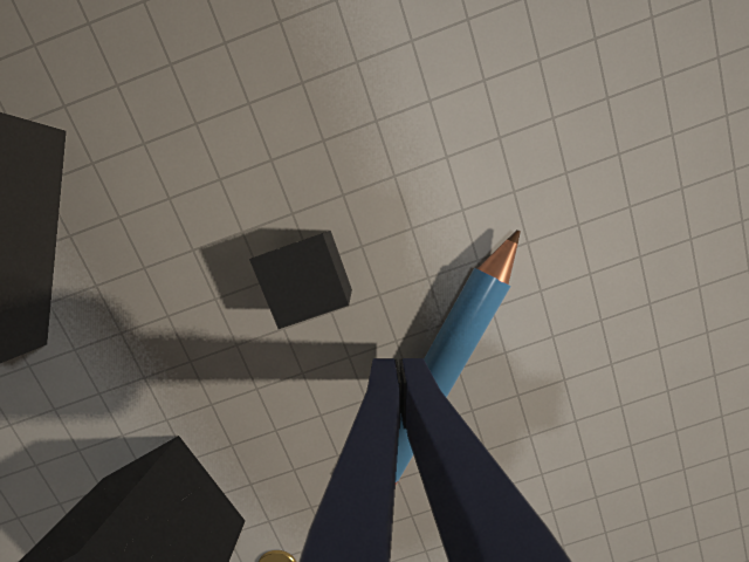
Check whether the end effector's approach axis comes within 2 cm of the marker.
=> nope
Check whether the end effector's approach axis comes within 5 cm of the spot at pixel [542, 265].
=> nope
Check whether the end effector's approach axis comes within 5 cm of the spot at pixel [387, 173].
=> nope
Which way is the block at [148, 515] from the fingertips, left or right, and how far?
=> left: 10.1 cm
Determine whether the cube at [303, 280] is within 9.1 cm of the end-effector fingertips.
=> yep
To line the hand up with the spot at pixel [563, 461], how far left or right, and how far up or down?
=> right: 8.8 cm and down: 5.6 cm
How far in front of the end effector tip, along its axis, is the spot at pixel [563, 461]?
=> approximately 2.2 cm
